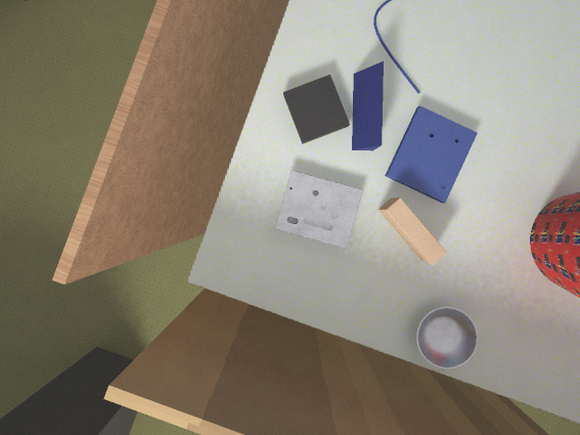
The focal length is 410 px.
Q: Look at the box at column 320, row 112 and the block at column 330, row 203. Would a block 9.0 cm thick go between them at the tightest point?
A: no
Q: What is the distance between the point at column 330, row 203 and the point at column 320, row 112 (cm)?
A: 18.1 cm
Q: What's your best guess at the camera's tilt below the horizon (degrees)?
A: 88 deg
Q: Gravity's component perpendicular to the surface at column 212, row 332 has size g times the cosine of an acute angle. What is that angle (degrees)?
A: 90 deg
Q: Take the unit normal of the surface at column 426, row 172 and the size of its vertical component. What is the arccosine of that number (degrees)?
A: 0 deg
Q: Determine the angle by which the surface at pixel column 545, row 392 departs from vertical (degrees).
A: 90 deg
